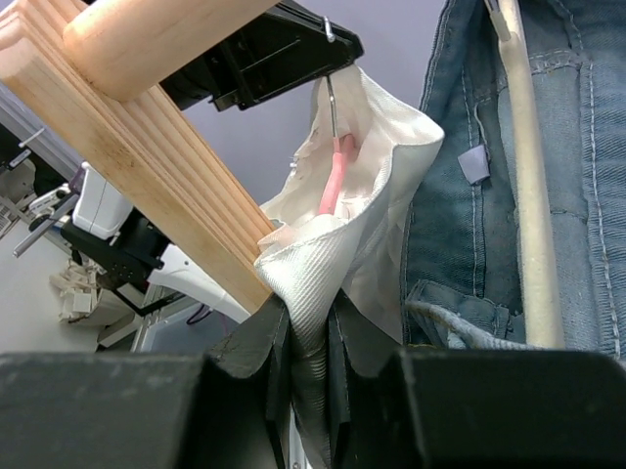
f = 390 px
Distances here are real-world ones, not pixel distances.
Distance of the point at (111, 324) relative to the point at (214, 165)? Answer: roughly 294.4 cm
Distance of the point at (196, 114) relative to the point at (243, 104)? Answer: roughly 47.6 cm
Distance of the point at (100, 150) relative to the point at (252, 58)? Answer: roughly 16.6 cm
